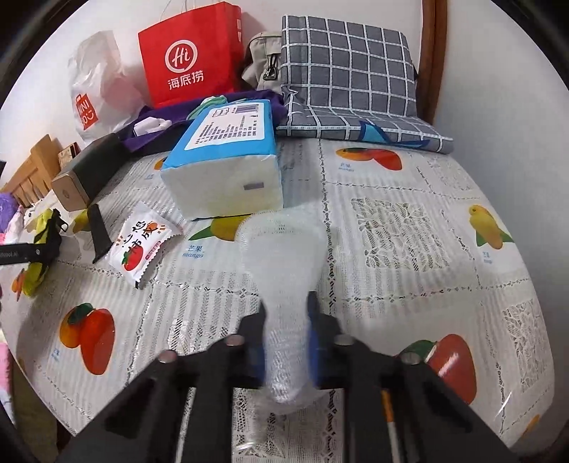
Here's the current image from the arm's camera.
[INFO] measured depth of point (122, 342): 0.106 m.
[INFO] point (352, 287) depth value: 0.132 m.
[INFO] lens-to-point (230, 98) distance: 0.389 m.
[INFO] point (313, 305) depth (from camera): 0.105 m.
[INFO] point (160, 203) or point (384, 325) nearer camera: Point (384, 325).
